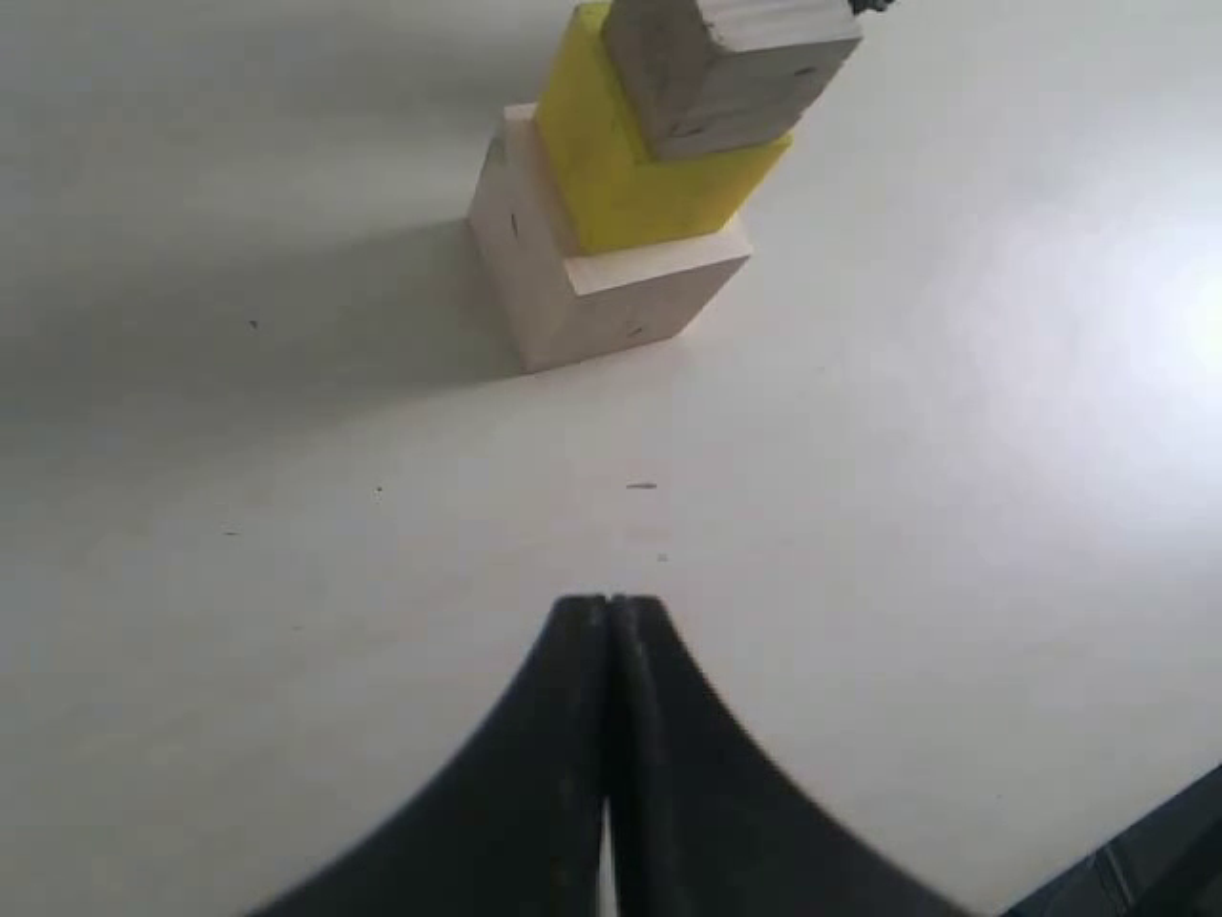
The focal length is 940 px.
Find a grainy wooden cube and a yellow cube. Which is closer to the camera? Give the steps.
Grainy wooden cube: pixel (722, 75), depth ≈ 25.9 cm
Yellow cube: pixel (631, 199), depth ≈ 31.4 cm
Depths: 25.9 < 31.4
Closer: grainy wooden cube
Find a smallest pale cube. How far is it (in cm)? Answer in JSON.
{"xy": [579, 306], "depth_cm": 35.1}
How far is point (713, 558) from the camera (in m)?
0.405
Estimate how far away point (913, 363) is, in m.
0.474
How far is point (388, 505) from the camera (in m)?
0.372
